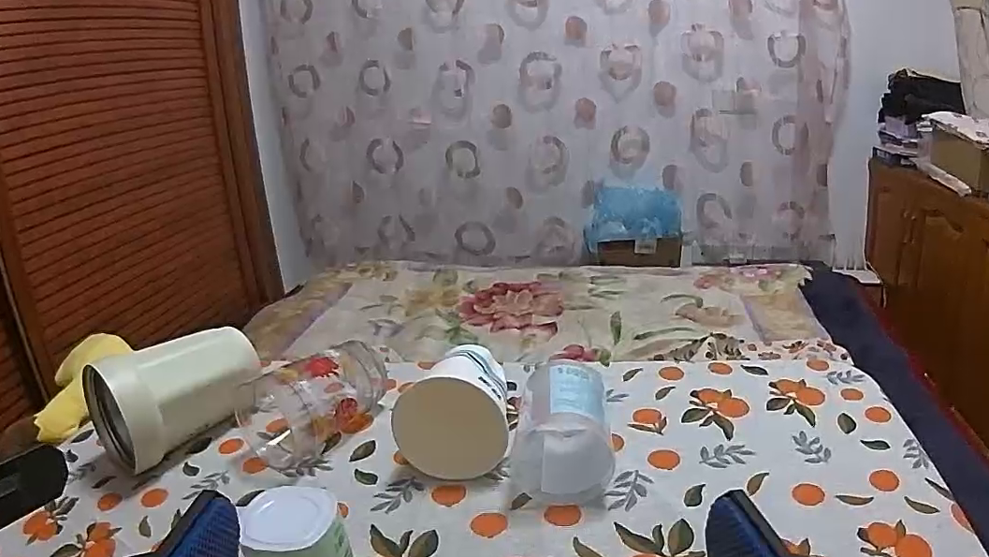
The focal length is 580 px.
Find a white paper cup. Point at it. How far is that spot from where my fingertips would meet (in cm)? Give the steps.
Where the fingertips would meet: pixel (476, 497), depth ~ 12.9 cm
White paper cup: pixel (452, 414), depth ~ 34.1 cm
Forward = object depth - fingertip depth = 34.1 - 12.9 = 21.2 cm
Right of the fingertips ~ -1.3 cm
Down from the fingertips ~ 0.9 cm
Straight-line distance = sqrt(forward**2 + right**2 + down**2) = sqrt(21.2**2 + (-1.3)**2 + 0.9**2) = 21.3 cm
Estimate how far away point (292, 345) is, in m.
1.16
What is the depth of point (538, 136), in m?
2.12
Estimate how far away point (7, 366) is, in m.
0.76
